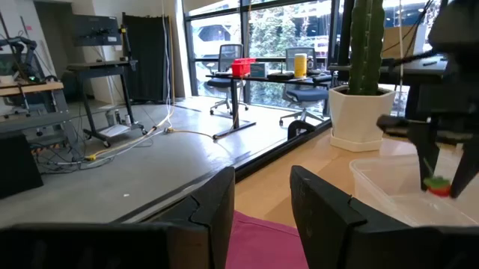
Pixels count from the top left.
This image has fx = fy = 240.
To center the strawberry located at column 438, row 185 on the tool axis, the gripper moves 229 millimetres to the right and 100 millimetres down.
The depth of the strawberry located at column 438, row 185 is 291 millimetres.
